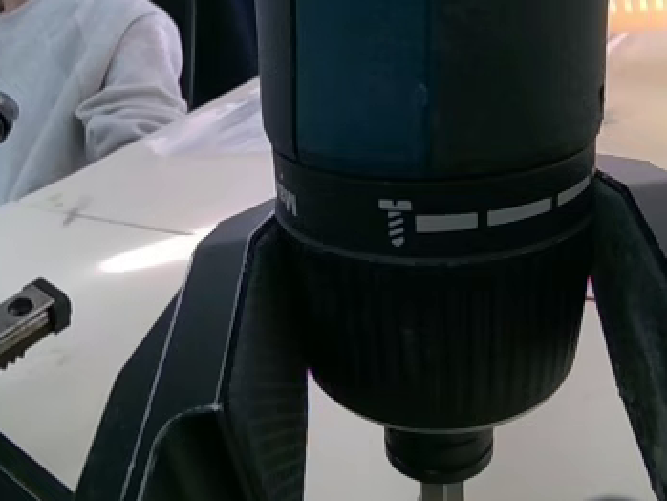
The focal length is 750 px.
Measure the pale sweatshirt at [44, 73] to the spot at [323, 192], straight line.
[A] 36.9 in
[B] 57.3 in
A
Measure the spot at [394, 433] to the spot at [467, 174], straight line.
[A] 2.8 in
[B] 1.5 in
B
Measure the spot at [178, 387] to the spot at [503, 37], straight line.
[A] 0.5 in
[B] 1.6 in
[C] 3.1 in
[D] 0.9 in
B
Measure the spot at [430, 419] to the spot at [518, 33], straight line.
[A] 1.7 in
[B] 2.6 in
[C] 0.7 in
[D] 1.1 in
A
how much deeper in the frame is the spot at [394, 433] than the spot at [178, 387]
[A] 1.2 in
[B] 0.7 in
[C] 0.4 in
A
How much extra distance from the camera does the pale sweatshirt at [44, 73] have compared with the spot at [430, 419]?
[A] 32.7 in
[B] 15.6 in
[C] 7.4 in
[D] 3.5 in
A
